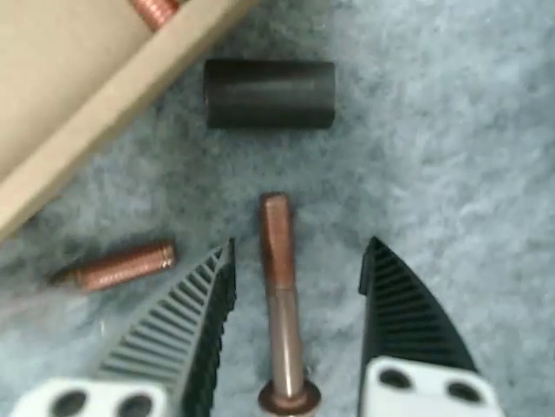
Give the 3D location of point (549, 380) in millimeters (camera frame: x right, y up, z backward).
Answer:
(100, -62, -142)

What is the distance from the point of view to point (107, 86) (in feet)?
0.257

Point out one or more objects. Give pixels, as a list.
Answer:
- cardboard box (79,104)

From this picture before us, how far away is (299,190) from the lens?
12.3 centimetres

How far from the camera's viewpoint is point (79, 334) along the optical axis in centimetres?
13.0

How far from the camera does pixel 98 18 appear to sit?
0.111 meters

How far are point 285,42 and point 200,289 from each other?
7.5 centimetres

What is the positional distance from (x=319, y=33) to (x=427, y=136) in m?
0.046

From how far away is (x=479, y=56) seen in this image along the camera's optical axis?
0.119m

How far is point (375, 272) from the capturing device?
0.365 ft

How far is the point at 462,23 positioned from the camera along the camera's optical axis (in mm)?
117

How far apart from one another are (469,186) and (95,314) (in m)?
0.128

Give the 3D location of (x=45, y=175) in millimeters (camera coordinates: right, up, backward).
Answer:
(-47, 7, -80)

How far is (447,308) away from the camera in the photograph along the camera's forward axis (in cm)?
13.4

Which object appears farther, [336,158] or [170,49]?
[336,158]

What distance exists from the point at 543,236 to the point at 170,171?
12.3 cm

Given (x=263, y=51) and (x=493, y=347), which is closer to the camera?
(x=263, y=51)

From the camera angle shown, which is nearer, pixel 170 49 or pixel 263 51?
pixel 170 49
